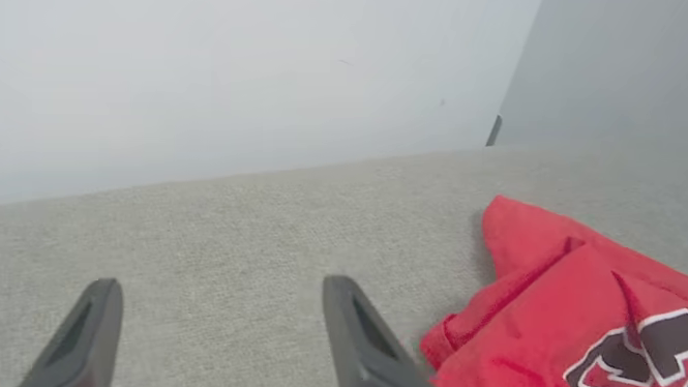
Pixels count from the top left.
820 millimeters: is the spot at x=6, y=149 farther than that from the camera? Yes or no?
No
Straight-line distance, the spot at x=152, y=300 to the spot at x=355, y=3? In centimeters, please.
About 42.8 centimeters
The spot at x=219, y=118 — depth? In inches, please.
About 23.7 inches
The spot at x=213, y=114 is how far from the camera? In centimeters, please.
About 59.6 centimeters
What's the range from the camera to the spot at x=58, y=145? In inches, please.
About 20.9 inches
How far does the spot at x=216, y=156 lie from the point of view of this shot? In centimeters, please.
About 63.4 centimeters
